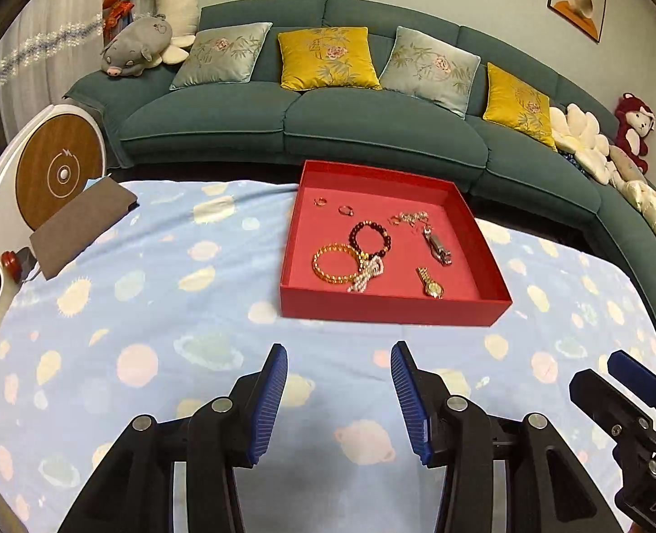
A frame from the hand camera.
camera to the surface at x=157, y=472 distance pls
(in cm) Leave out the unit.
5.0

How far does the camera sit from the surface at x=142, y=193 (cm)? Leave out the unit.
40.3

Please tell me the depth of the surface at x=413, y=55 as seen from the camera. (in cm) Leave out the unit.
94.7

